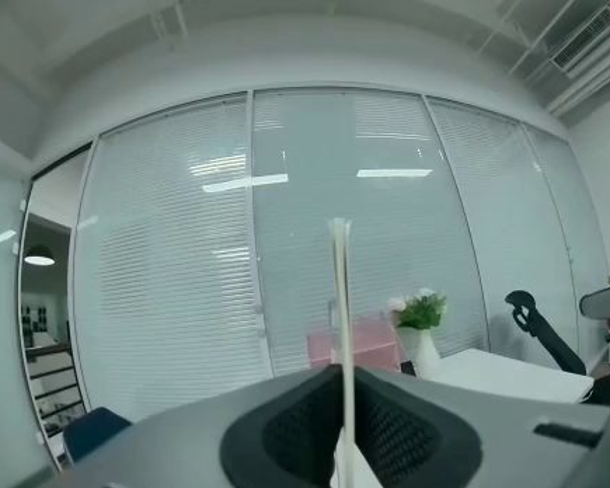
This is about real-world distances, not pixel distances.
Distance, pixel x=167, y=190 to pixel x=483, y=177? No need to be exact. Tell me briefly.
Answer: ~1806 millimeters
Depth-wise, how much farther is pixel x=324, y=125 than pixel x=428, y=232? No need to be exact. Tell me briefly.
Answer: About 172 millimeters further away.
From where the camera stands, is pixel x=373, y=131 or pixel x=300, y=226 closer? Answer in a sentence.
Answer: That would be pixel x=300, y=226.
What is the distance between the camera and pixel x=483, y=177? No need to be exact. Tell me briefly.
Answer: Maybe 1033 millimeters.
